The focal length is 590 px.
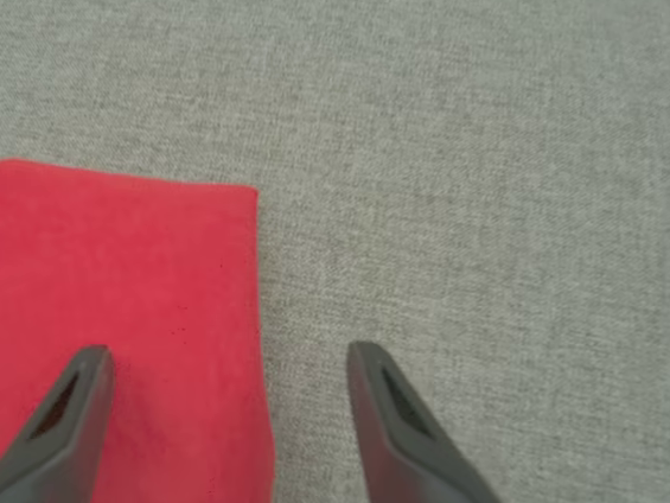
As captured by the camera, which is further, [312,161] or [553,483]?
[312,161]

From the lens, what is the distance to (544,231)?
6.58 inches

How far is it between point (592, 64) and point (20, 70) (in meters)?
0.174

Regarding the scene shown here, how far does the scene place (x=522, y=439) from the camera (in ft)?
0.462

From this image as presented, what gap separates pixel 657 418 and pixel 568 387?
0.79 inches

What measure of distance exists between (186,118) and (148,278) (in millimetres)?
63

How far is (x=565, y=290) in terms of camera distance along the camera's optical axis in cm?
16.0

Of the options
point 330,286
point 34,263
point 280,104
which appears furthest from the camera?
point 280,104

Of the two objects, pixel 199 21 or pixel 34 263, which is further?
pixel 199 21

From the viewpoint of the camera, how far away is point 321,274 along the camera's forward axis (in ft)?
0.504

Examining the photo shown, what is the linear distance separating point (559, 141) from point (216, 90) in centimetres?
9.8

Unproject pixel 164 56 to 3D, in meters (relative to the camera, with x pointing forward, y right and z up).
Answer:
(0.183, -0.053, 0.061)

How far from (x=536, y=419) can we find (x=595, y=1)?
0.140 metres

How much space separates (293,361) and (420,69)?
100 millimetres

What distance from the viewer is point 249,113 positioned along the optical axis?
176mm

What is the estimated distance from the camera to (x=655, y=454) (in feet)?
0.470

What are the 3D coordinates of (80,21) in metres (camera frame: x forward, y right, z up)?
(0.187, -0.083, 0.076)

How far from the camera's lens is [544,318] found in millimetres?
155

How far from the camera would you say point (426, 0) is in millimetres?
205

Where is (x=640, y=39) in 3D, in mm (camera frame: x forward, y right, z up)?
(205, 90, 63)

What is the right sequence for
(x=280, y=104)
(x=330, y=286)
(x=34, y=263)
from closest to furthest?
1. (x=34, y=263)
2. (x=330, y=286)
3. (x=280, y=104)

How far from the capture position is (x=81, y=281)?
0.126 meters

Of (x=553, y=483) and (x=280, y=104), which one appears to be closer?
(x=553, y=483)
